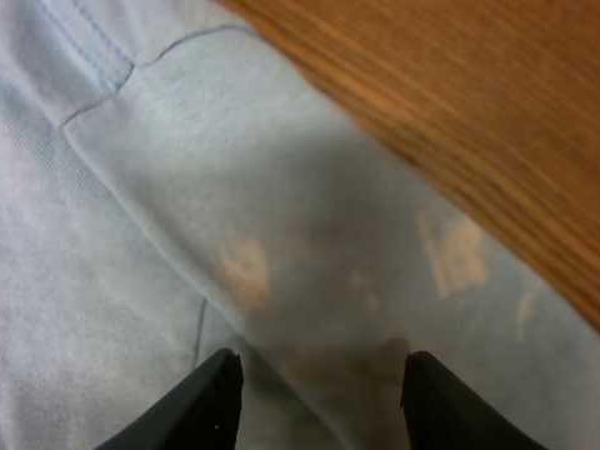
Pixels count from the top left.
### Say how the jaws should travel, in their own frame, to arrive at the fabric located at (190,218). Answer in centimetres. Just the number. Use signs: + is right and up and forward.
[-3.4, 2.8, 2.6]

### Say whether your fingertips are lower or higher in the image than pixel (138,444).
higher

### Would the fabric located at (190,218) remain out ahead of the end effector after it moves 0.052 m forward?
no

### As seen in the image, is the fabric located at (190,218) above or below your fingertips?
above

